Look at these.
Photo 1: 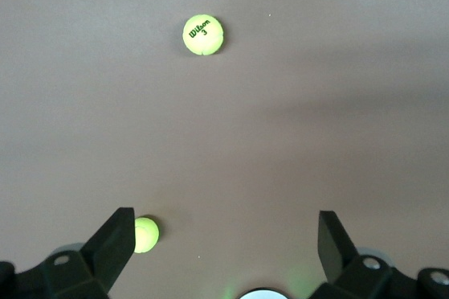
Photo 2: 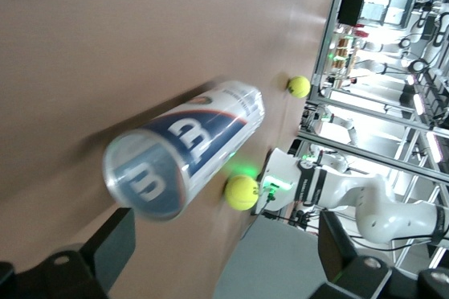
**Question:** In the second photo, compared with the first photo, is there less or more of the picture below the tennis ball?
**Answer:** less

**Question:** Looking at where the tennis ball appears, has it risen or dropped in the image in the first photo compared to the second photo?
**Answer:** risen

